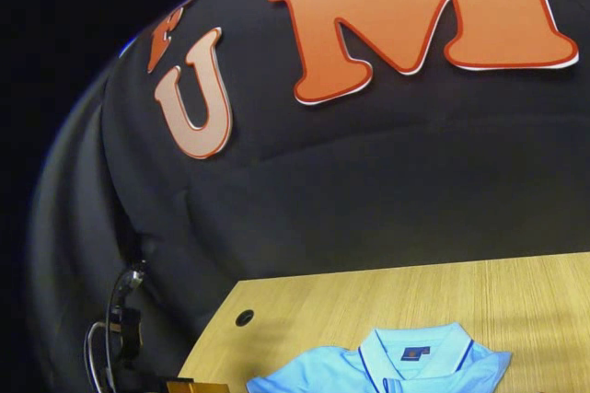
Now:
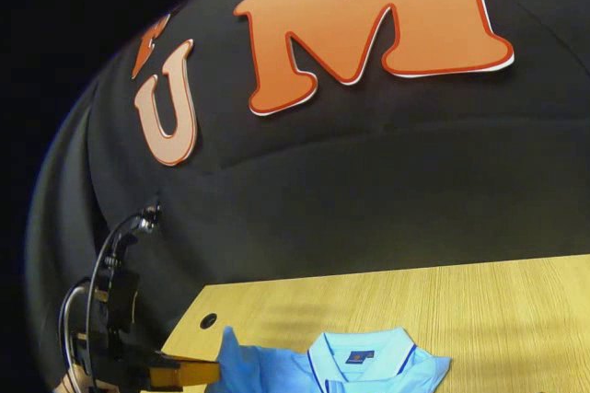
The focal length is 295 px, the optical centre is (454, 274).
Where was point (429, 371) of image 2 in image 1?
[491, 367]
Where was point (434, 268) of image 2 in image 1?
[484, 262]
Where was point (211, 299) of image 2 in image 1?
[246, 295]
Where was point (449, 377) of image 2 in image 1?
[510, 373]
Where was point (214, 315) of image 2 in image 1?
[250, 311]
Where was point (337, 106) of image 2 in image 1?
[392, 97]
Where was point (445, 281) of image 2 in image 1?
[497, 275]
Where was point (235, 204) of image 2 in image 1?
[274, 198]
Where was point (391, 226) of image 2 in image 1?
[444, 220]
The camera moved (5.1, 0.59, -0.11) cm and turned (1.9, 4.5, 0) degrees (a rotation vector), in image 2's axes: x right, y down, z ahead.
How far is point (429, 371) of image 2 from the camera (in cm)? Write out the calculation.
Same point in image 1: (491, 367)
Lens distortion: too large to triangulate
Estimated depth ≈ 36.0 cm
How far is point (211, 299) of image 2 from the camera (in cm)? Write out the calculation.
Same point in image 1: (246, 295)
Lens distortion: too large to triangulate
Estimated depth ≈ 56.7 cm
